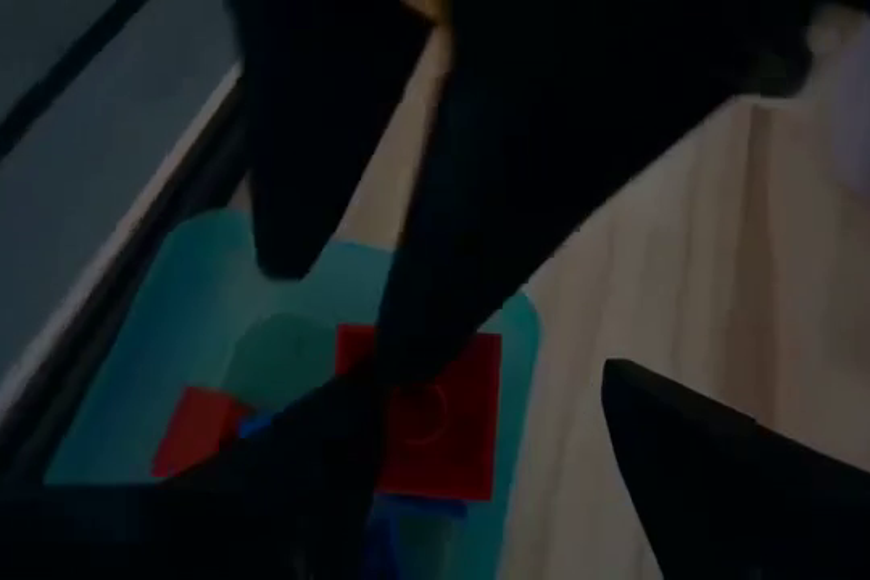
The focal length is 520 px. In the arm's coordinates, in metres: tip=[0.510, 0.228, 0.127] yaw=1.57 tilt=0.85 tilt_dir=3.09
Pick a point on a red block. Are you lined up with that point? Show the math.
Red block: at (442, 419)
Where the gripper would land, going straight down: (503, 385)
Offset right in the image: about -0.012 m
Offset up in the image: about -0.008 m
Image right, in the arm's axes = (cos(yaw), sin(yaw)) = (cos(1.57), sin(1.57)) = (0.001, 1.000)
Image up, in the arm's axes = (-sin(yaw), cos(yaw)) = (-1.000, 0.001)
Move = offset right * image right + offset up * image up = -0.012 * (0.001, 1.000) + (-0.008) * (-1.000, 0.001) = (0.008, -0.012) m
Goal = tip + move = (0.510, 0.228) + (0.008, -0.012) = (0.518, 0.216) m
Length of the move = sqrt(0.008^2 + (-0.012)^2) = 0.014 m
Lined up (within 0.02 m)? 0.014 < 0.02, so yes
